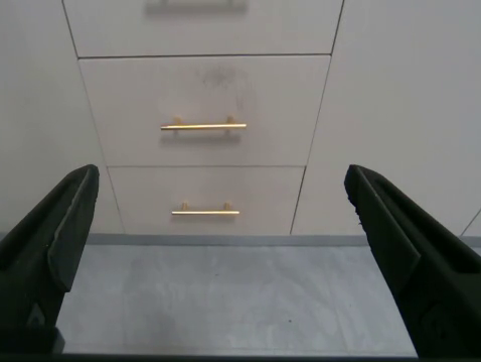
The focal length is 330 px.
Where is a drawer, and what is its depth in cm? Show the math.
Pixel: (260, 190)
Edge pixels: (118, 201), (296, 201)
Size in the image = 296 - 118 = 178 px
True size: about 41.8 cm
Depth = focal length * true size / size in the image = 330 * 41.8 / 178 = 77.5 cm
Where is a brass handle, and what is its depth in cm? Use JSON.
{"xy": [184, 212], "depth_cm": 78.5}
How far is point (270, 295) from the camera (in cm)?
78.7
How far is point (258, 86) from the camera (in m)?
0.568
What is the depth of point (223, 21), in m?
0.499
